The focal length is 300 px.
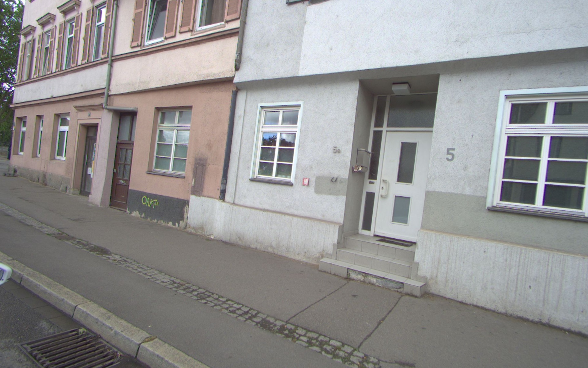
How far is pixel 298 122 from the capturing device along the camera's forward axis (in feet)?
20.8

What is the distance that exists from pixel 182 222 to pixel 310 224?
12.5ft

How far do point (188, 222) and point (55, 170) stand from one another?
8328 millimetres

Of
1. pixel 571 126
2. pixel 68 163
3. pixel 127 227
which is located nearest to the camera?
pixel 571 126

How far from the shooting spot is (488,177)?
14.7 feet

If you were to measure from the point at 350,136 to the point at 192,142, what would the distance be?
4.31 meters

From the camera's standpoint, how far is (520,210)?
4279mm

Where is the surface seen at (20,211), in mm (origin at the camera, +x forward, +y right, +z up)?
(7519, -6823, -456)

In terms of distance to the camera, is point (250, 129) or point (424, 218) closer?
point (424, 218)

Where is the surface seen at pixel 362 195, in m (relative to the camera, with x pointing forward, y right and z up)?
(6.30, 1.40, -0.07)

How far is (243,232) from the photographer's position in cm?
669

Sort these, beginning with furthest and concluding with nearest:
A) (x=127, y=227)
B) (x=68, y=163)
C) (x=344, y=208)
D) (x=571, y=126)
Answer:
(x=68, y=163) → (x=127, y=227) → (x=344, y=208) → (x=571, y=126)

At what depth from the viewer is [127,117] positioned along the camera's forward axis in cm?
975

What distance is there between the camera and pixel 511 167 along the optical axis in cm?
443

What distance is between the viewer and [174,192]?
8.07m

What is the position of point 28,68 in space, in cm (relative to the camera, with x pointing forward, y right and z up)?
(1421, -1255, 558)

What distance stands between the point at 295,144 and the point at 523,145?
4052 millimetres

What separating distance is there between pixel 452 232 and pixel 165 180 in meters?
7.06

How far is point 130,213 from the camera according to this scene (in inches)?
355

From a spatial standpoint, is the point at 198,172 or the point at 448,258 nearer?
the point at 448,258

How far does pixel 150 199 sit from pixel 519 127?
28.0 ft

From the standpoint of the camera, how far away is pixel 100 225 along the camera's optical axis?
7.24 metres

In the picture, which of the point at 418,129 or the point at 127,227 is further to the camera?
the point at 127,227
